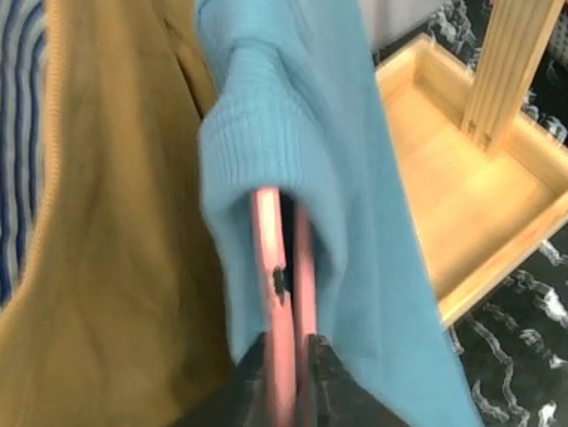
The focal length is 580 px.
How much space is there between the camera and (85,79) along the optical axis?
0.200m

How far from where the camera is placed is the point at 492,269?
505mm

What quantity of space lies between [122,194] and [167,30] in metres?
0.117

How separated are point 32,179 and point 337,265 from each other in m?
0.163

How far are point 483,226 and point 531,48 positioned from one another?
17.8 centimetres

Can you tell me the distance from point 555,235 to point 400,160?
17.1 centimetres

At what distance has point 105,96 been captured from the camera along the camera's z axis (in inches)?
8.44

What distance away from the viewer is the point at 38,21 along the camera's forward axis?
27.2 cm

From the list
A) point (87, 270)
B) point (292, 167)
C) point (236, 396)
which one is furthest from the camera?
point (87, 270)

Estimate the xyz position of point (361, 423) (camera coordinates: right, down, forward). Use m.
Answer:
(0.012, 0.031, 0.084)

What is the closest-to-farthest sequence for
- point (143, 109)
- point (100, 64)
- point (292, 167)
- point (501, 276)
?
point (292, 167), point (100, 64), point (143, 109), point (501, 276)

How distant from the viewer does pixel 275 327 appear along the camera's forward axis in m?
0.123

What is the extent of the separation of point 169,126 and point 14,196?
78 millimetres

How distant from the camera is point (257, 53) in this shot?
145 mm

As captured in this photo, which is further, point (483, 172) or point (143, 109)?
point (483, 172)

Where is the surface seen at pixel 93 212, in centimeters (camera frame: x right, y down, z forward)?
(-6.4, 0.0, 19.8)

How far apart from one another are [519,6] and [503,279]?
0.245m

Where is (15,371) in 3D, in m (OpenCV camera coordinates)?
(-0.068, 0.040, 0.145)

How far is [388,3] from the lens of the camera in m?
0.637

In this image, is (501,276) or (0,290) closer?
(0,290)

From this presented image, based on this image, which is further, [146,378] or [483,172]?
[483,172]

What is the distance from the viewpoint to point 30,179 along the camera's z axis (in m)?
0.248

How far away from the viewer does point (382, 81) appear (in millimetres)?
606
